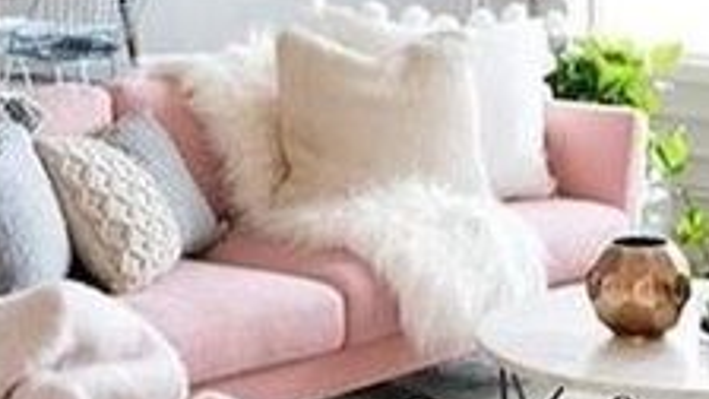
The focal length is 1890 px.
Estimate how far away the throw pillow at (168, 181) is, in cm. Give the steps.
Edge pixels: (117, 117), (210, 249)
True size ≈ 35.6 cm
Size in the image = √((210 − 117)² + (249 − 117)²) = 161 px
Depth = focal length × true size ÷ size in the image = 1890 × 35.6 ÷ 161 = 417.9 cm
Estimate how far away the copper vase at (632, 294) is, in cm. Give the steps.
Edge pixels: (638, 234), (638, 340)
True size ≈ 18.5 cm
Size in the image = 340 − 234 = 106 px
Depth = focal length × true size ÷ size in the image = 1890 × 18.5 ÷ 106 = 329.9 cm
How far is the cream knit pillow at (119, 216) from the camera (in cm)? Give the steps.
Edge pixels: (77, 134), (134, 296)
True size ≈ 34.9 cm
Size in the image = √((134 − 77)² + (296 − 134)²) = 172 px
Depth = focal length × true size ÷ size in the image = 1890 × 34.9 ÷ 172 = 383.5 cm
